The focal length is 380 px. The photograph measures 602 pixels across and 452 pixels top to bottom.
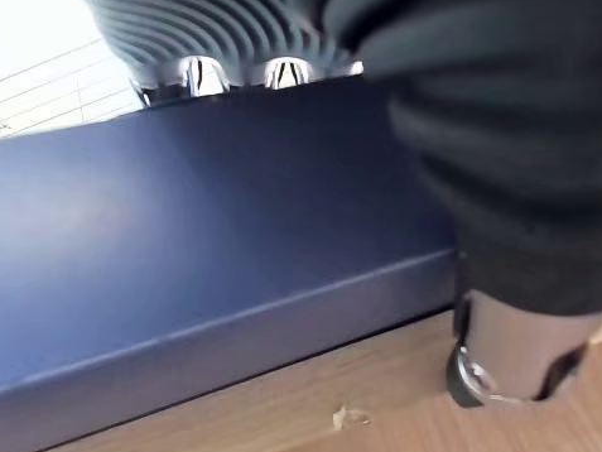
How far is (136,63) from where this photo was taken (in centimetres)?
9.7

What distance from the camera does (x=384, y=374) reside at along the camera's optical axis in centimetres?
9.8

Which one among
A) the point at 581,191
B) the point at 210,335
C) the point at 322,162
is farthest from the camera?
the point at 322,162

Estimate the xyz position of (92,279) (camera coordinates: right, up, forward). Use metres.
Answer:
(-0.043, -0.011, 0.079)

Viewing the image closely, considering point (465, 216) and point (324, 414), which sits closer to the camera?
point (465, 216)

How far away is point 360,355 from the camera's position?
93 mm

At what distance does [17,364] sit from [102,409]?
0.02 metres

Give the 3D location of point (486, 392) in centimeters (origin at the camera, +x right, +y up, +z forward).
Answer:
(4.2, -3.8, 8.4)

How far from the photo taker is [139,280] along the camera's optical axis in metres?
0.08

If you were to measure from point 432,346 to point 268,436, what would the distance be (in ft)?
0.17

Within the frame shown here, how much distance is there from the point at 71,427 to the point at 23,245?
42 mm

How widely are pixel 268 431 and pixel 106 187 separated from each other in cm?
7.5

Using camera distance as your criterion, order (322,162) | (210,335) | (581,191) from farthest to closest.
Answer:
(322,162), (210,335), (581,191)

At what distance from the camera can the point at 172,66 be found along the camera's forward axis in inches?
3.74

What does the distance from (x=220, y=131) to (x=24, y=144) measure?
0.05 m

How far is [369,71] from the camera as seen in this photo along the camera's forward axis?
0.211 feet

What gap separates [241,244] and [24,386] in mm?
48

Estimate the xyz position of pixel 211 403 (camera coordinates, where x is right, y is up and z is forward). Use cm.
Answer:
(-2.2, -4.3, 8.9)

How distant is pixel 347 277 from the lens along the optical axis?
77 mm

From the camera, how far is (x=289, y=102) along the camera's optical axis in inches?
4.19

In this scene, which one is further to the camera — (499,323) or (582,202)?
(499,323)

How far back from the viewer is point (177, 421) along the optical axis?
0.09 metres
